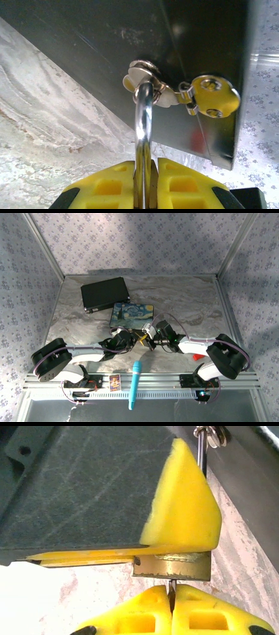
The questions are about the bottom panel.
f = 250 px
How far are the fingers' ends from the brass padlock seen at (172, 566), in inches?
roughly 0.6 in
